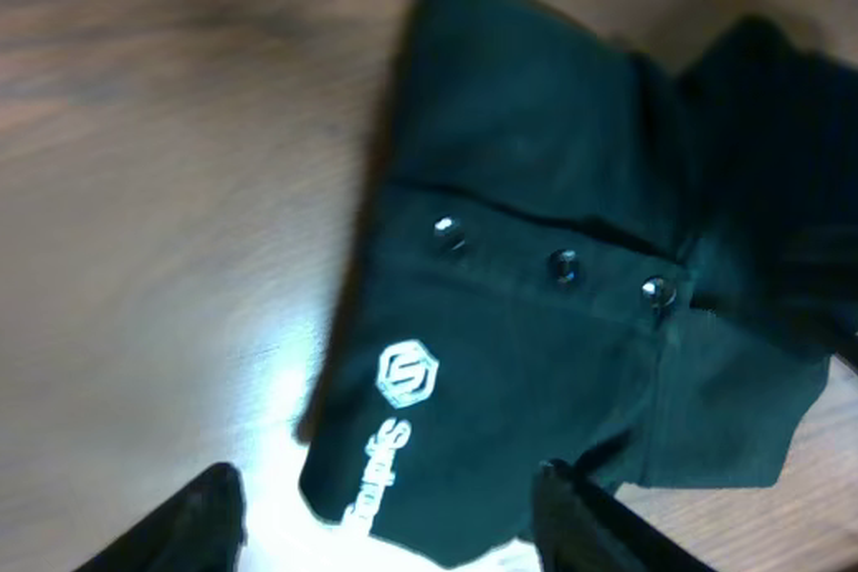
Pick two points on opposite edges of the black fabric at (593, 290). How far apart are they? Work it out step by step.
Real span ≈ 15.4 cm
Edge pixels: (369, 235), (833, 350)
Span in pixels = √((833 - 369)² + (350 - 235)²) = 478 px
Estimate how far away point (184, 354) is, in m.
0.228
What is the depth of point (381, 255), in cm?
20.5
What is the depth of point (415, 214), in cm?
20.1
